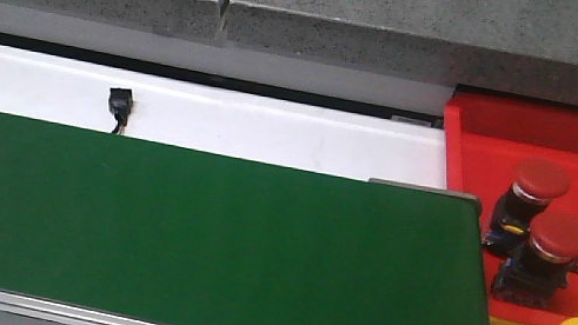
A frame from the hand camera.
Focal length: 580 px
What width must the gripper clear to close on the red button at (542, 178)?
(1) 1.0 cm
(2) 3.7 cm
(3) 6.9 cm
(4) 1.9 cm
2
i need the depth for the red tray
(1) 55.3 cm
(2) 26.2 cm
1
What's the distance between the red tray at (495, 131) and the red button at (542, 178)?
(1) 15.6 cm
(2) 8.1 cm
1
